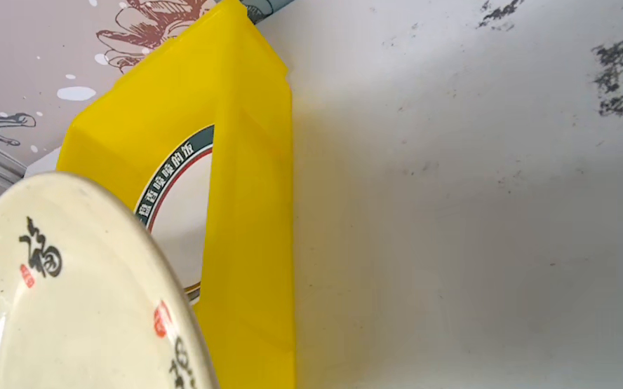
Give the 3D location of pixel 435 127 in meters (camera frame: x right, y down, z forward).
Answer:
(0.080, -0.042, 0.347)

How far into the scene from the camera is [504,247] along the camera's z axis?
0.283 m

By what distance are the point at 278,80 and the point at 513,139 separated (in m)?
0.190

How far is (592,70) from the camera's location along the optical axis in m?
0.306

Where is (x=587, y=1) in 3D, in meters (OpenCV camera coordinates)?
(0.162, -0.108, 0.328)

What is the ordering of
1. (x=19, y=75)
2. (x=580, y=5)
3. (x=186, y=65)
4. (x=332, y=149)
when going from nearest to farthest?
(x=580, y=5) → (x=332, y=149) → (x=186, y=65) → (x=19, y=75)

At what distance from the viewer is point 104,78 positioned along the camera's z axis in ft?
2.113

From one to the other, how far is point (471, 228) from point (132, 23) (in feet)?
1.554

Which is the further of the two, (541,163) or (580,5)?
(580,5)

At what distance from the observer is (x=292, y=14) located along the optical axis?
1.672 feet

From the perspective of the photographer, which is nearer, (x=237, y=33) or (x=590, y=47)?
(x=590, y=47)

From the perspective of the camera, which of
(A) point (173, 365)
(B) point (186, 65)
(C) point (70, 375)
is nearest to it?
(A) point (173, 365)

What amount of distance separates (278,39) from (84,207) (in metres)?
0.417

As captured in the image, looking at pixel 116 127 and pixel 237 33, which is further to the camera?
pixel 116 127

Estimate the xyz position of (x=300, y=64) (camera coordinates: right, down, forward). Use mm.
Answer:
(-15, -114, 462)

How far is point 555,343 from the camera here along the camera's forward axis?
24.8 cm

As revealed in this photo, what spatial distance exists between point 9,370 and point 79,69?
1.890 ft

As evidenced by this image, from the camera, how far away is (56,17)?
1.861ft

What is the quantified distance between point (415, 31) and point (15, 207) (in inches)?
13.17

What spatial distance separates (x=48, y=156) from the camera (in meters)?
0.755

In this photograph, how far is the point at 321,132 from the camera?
1.331 feet

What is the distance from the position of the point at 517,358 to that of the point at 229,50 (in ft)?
0.864

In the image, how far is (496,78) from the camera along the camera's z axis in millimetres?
338
